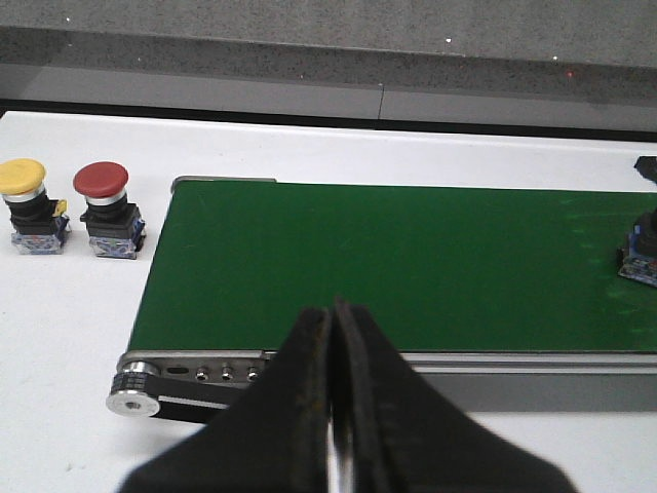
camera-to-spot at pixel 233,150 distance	536 millimeters
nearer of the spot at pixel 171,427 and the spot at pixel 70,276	the spot at pixel 171,427
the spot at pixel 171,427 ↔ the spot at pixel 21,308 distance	156 millimeters
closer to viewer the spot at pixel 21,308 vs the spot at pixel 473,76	the spot at pixel 21,308
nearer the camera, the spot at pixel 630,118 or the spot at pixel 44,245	the spot at pixel 44,245
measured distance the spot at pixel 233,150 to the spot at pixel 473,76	264 millimeters
